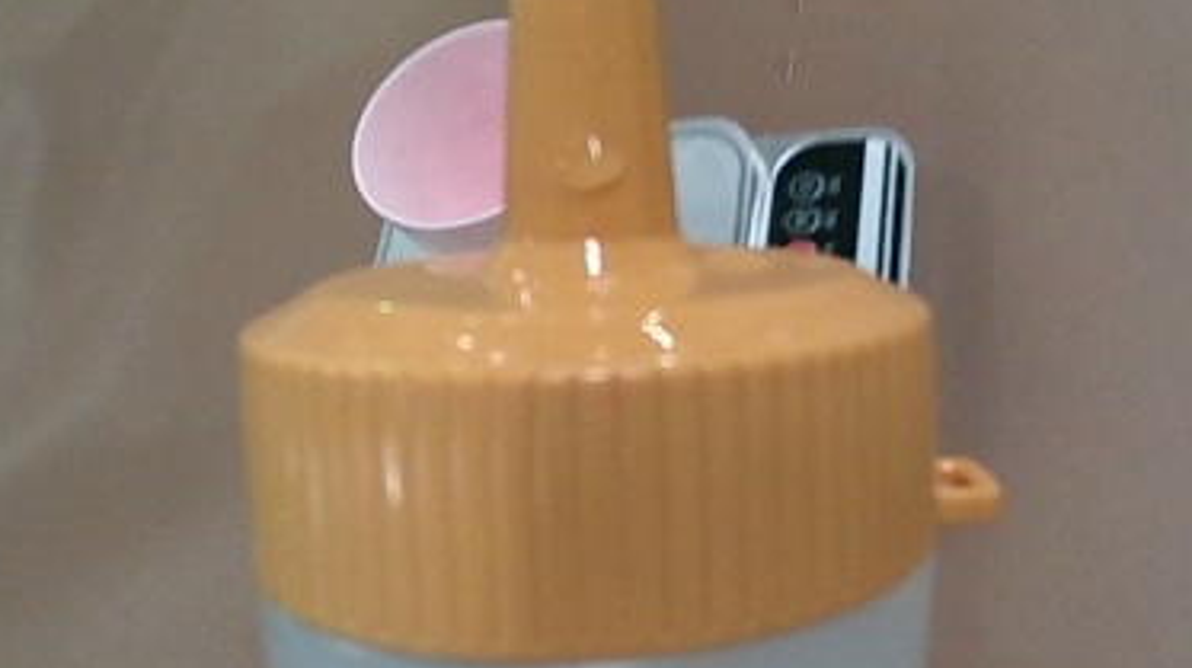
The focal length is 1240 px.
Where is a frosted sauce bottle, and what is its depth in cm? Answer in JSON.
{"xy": [599, 497], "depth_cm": 7.7}
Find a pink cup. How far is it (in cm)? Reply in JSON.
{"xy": [429, 135], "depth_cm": 36.7}
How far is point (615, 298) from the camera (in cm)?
8.4
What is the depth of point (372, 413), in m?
0.076
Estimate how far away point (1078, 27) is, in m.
0.471
